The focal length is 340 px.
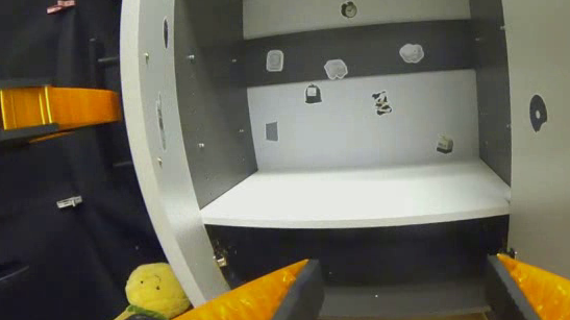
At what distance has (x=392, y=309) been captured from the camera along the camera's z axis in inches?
18.06

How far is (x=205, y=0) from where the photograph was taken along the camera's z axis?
526 mm

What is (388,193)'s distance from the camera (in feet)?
1.63

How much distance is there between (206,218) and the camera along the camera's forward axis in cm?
49.4

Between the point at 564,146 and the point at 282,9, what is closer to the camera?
the point at 564,146

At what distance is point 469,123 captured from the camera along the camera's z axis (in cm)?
57.4

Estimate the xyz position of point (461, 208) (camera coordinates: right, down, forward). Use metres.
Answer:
(0.224, 0.080, 0.390)

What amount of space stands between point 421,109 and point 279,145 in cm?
30.5

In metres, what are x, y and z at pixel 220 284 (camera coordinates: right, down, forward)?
(-0.115, 0.218, 0.490)

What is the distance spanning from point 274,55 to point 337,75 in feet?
0.46

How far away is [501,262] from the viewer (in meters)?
0.12

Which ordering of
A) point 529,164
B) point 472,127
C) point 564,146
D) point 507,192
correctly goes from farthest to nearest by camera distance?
point 472,127 → point 507,192 → point 529,164 → point 564,146

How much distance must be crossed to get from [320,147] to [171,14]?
0.41 m

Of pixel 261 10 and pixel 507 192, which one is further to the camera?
pixel 261 10

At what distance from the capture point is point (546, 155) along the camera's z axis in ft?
0.80

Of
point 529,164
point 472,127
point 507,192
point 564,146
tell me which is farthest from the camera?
point 472,127

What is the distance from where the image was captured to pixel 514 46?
11.15 inches

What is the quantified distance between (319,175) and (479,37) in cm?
42.2

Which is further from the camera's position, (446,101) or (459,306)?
(446,101)

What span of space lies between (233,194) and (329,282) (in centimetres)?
24.2

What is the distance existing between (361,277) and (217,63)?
0.50m

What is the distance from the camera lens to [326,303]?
0.52 meters

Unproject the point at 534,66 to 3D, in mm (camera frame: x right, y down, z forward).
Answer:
(237, -101, 244)
